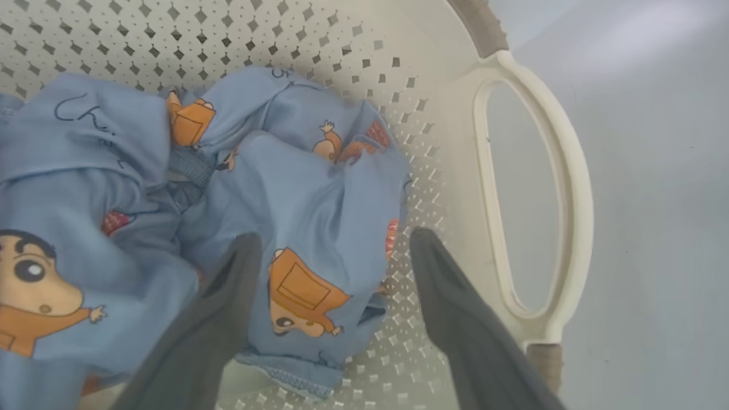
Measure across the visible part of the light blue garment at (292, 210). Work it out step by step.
Real size ≈ 16.0 cm
Edges: (267, 372), (312, 84)
Size in the image = √((312 - 267)² + (372 - 84)²) = 291 px
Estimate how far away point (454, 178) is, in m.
0.180
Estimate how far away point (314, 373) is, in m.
0.208
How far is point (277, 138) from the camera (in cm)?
17.5
